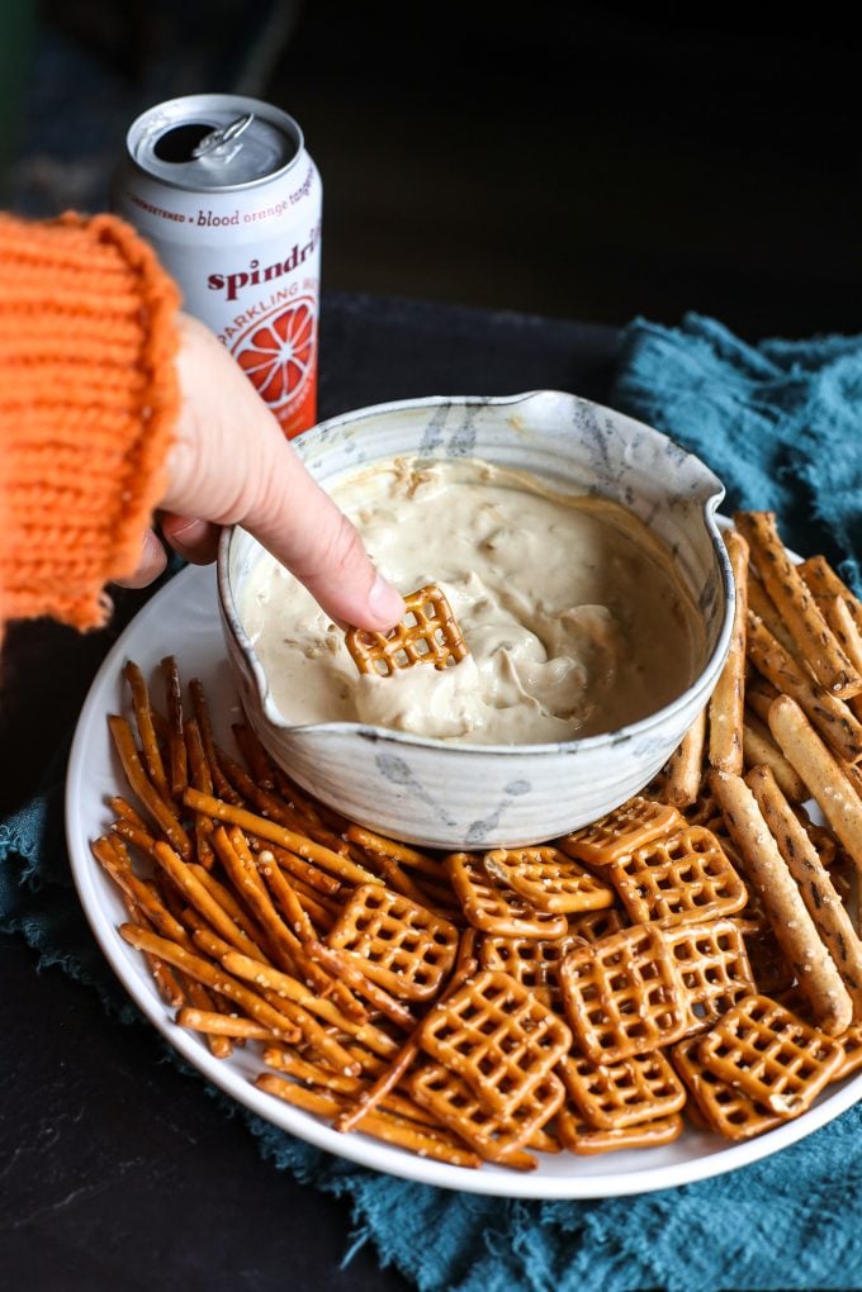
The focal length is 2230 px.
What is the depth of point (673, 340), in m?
0.892
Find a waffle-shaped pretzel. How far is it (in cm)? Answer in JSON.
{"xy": [495, 1039], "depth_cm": 62.5}
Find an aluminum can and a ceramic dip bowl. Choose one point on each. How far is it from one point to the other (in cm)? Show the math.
Aluminum can: at (235, 232), depth ≈ 72.4 cm
Ceramic dip bowl: at (498, 774), depth ≈ 62.2 cm
Difference across the image ≈ 18.9 cm
Depth difference = 72.4 - 62.2 = 10.2 cm
Total distance = √(difference across the image² + depth difference²) = √(18.9² + 10.2²) = 21.5 cm
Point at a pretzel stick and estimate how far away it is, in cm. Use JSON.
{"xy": [785, 903], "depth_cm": 66.2}
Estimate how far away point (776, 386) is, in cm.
89.0
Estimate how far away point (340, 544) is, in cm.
64.3
